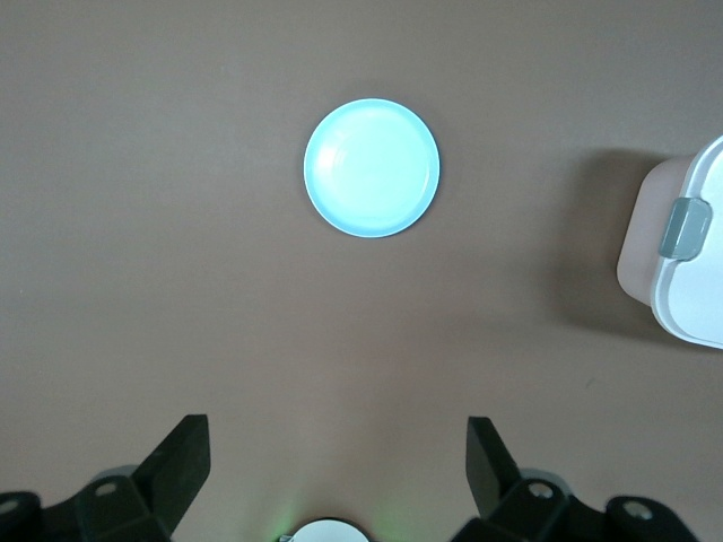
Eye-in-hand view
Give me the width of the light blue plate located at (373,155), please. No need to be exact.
Approx. 0.18 metres
